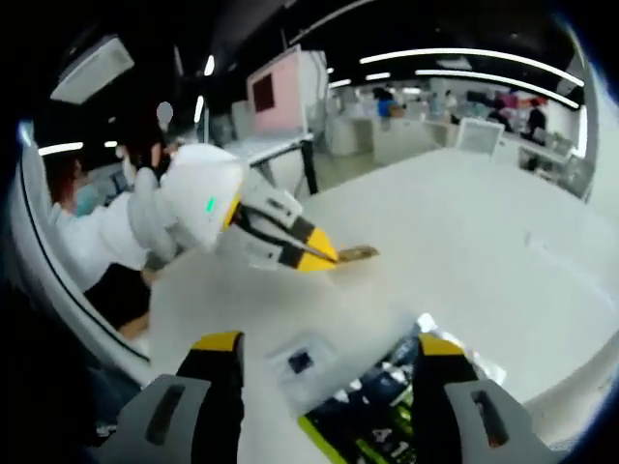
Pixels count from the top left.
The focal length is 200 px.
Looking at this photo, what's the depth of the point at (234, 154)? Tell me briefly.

18.9 inches from the camera.

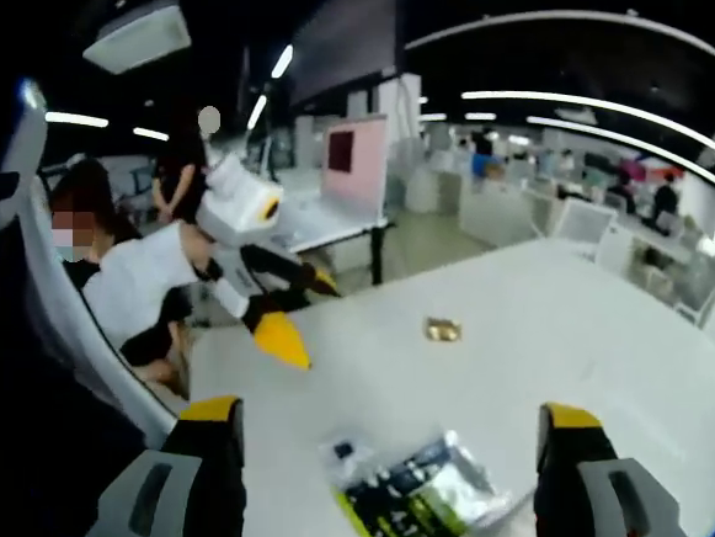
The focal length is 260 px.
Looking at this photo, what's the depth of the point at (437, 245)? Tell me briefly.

101.0 inches from the camera.

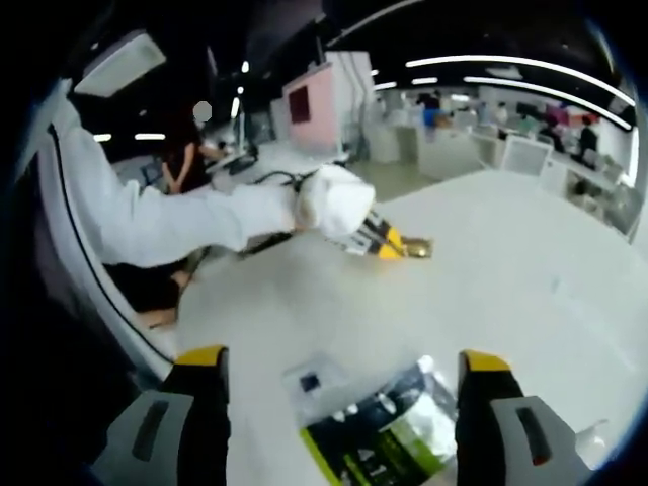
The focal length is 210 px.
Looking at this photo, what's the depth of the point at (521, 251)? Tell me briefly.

12.0 inches from the camera.

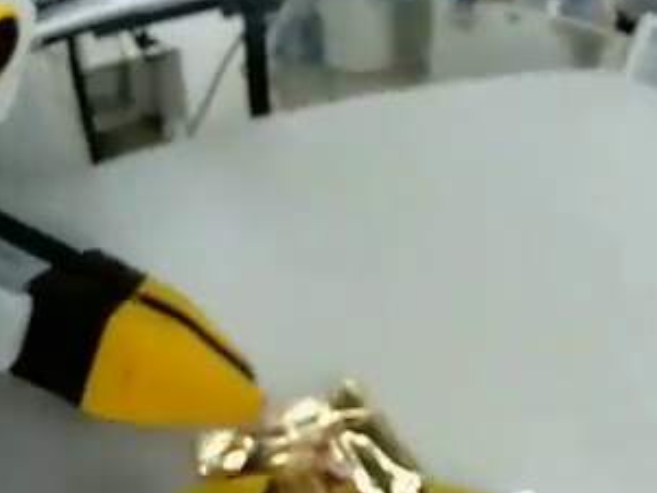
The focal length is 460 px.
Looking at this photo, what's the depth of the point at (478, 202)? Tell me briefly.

10.9 inches from the camera.

